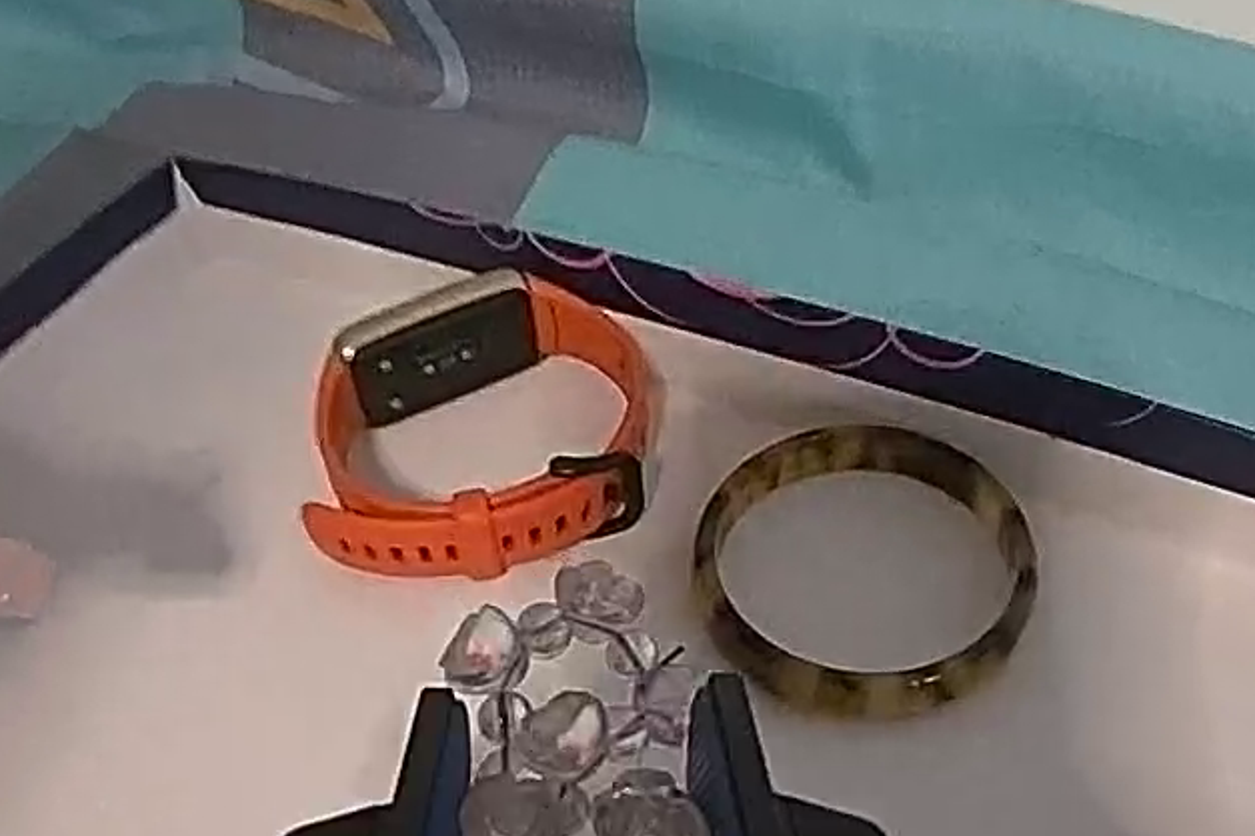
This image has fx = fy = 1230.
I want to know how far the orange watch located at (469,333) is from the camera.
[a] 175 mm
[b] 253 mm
b
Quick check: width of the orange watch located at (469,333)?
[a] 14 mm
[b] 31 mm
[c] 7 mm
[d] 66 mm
d
